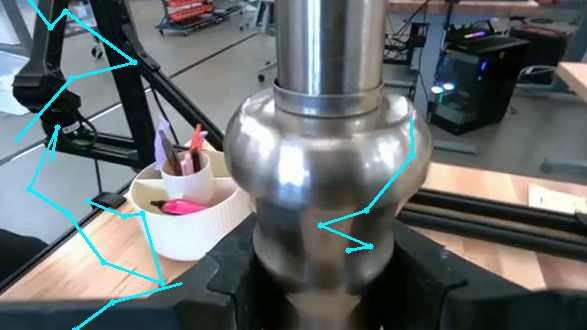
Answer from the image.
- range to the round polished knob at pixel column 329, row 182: 0.059 m
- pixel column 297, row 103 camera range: 0.061 m
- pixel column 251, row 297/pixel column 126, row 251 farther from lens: Pixel column 126, row 251
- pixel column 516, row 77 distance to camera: 2.135 m
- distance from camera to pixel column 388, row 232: 0.071 m
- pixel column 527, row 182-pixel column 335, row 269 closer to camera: Pixel column 335, row 269
